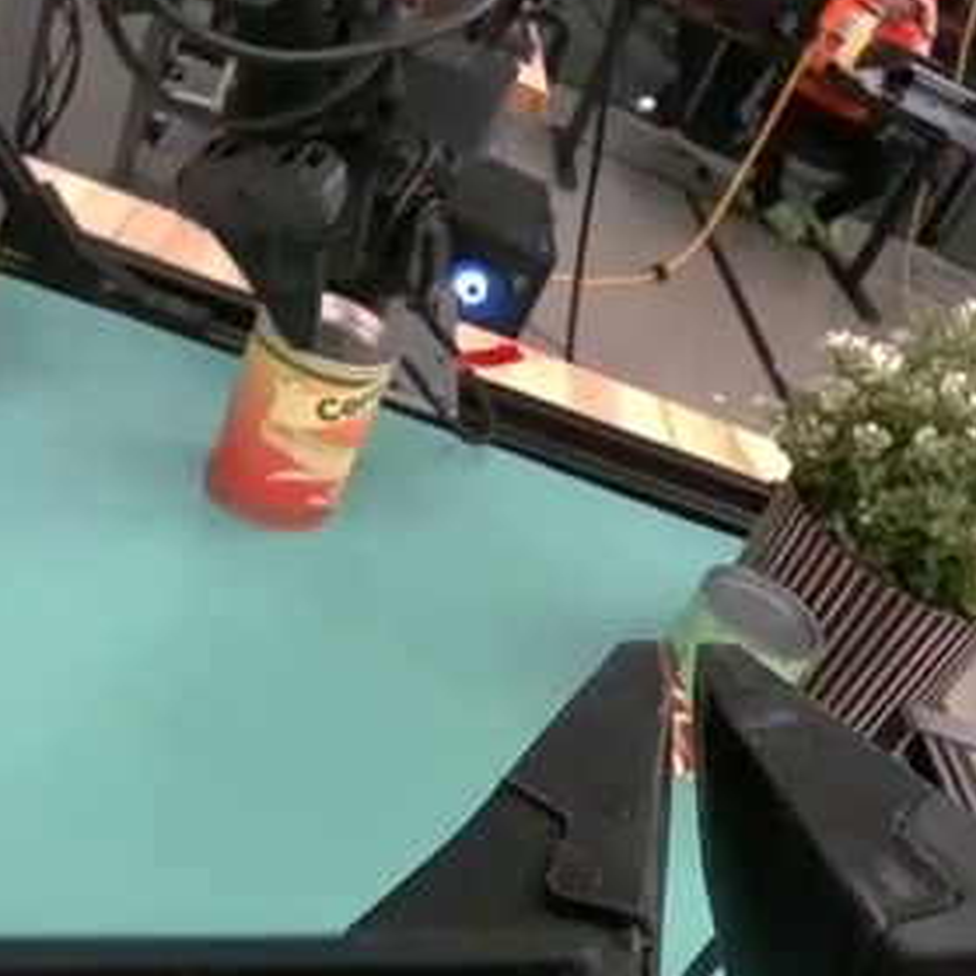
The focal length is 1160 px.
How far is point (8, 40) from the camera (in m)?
1.50
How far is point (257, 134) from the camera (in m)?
0.45
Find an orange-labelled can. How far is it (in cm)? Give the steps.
Pixel: (306, 418)
Endpoints: (234, 386), (369, 435)
Apparent span = sqrt((369 - 234)^2 + (435 - 386)^2) = 144 px
Physical span: about 6.4 cm
Distance from the camera = focal length * physical span / apparent span = 1160 * 6.4 / 144 = 51.6 cm
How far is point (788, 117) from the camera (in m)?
3.88
